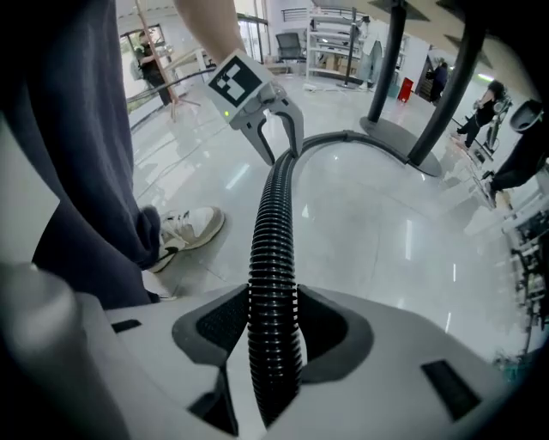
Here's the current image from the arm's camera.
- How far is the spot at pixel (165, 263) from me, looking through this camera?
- 270 mm
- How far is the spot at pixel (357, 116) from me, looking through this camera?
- 608 mm
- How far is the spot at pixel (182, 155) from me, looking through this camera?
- 516 mm
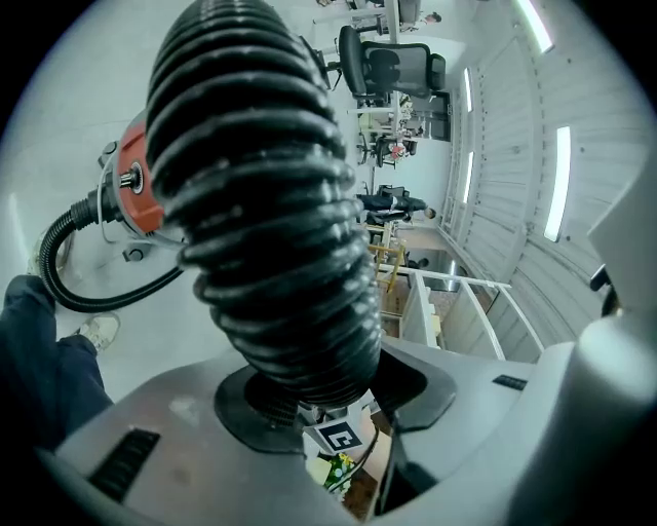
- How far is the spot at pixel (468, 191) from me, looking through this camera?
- 2744 mm
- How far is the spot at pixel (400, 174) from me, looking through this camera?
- 4488 mm
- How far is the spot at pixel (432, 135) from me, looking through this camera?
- 3629 mm
